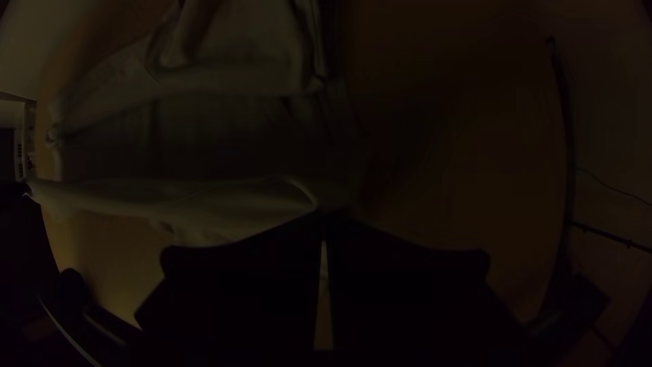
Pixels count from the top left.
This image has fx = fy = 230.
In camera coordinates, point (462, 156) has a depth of 19.4 centimeters.
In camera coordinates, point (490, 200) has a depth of 19.3 centimeters.
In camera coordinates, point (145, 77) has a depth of 19.8 centimeters.
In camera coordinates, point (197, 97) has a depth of 20.2 centimeters.
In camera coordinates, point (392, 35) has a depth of 19.4 centimeters.
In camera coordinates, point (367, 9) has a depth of 19.4 centimeters.
